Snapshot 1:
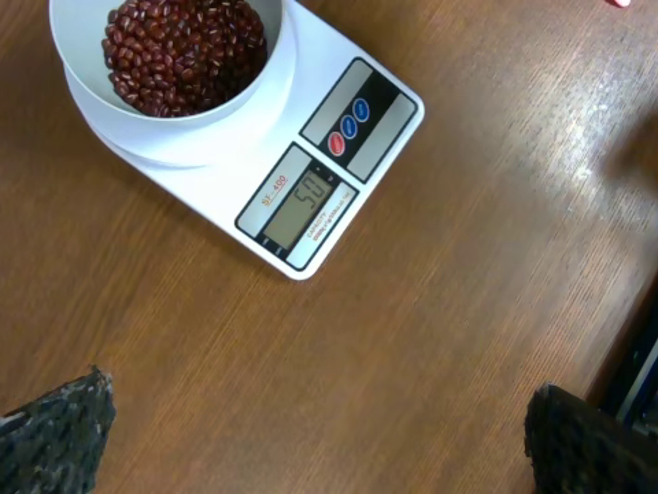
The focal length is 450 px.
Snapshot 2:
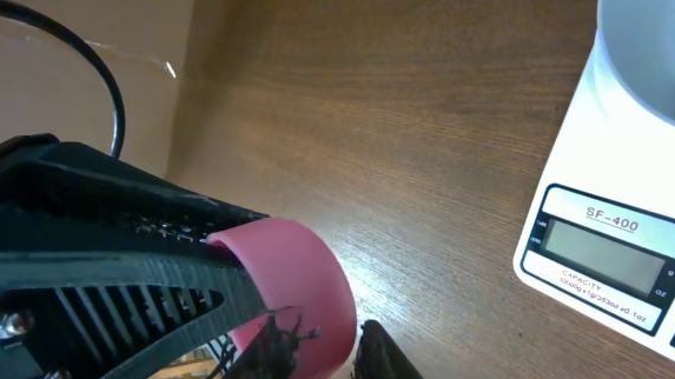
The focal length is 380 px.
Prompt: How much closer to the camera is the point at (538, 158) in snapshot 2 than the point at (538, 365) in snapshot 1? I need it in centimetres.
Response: 7.9 cm

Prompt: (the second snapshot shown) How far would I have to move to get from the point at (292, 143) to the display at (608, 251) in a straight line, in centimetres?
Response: 33.6 cm

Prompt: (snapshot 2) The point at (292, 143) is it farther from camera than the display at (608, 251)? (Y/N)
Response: Y

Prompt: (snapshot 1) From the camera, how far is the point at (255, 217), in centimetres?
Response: 29.2 cm

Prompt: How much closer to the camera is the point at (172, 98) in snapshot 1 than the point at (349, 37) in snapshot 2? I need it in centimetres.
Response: 13.2 cm

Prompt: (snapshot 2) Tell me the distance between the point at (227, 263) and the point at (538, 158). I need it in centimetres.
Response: 21.8 cm

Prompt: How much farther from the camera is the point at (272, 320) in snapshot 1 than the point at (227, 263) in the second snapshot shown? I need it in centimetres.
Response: 21.6 cm

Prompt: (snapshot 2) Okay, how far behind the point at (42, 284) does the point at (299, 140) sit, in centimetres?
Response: 36.5 cm

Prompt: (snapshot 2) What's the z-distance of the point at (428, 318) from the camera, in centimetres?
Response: 29.6 cm

